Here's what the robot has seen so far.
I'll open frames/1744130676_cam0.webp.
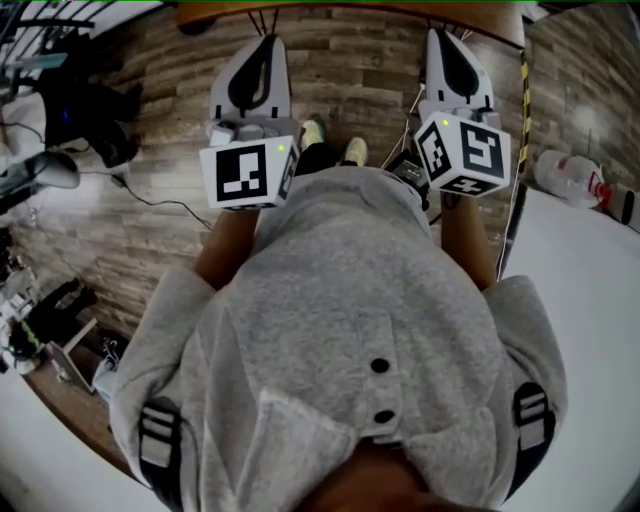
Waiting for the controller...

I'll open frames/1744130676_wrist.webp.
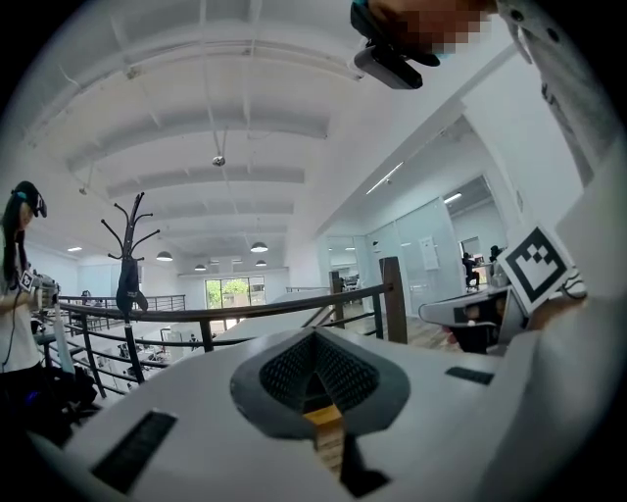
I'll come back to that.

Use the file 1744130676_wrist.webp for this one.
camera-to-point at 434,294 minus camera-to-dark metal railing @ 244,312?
The point at 434,294 is farther from the camera than the dark metal railing @ 244,312 by 6 ft.
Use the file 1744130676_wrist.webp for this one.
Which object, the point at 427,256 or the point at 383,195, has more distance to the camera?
Between the point at 383,195 and the point at 427,256, the one that lies farther from the camera is the point at 383,195.
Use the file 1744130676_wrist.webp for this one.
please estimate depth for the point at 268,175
In camera coordinates, the point at 268,175 has a depth of 12 ft.
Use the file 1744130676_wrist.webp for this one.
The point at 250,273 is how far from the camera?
Measured from the camera, the point at 250,273 is 21 ft away.
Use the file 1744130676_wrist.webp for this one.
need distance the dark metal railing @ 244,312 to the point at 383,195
The vector from the dark metal railing @ 244,312 to the point at 383,195 has a length of 14 ft.
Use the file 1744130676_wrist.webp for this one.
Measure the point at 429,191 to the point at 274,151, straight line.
Measured point to point, the point at 429,191 and the point at 274,151 are 11 ft apart.
